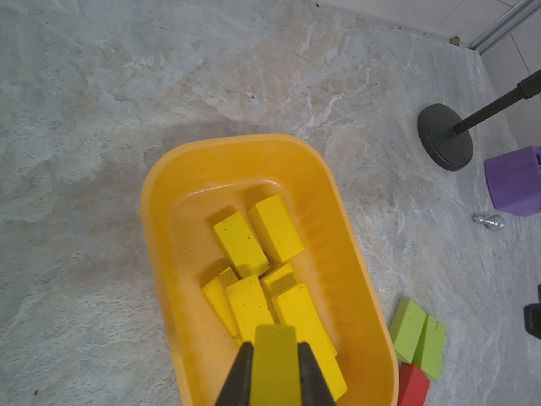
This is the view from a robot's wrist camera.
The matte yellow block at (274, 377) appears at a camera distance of 62 millimetres.
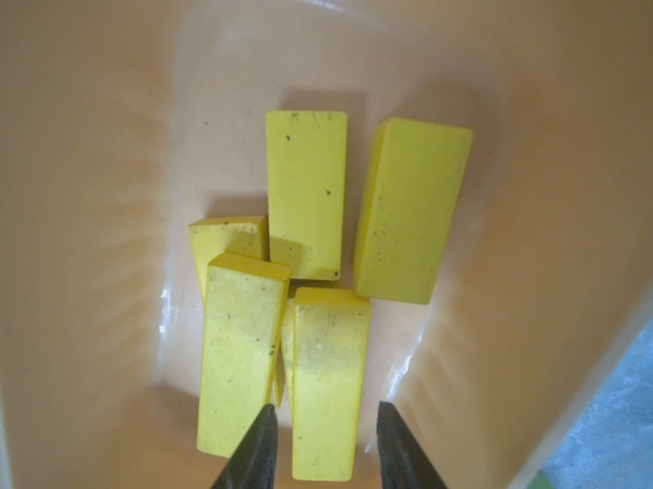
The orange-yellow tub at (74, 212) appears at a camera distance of 90 millimetres.
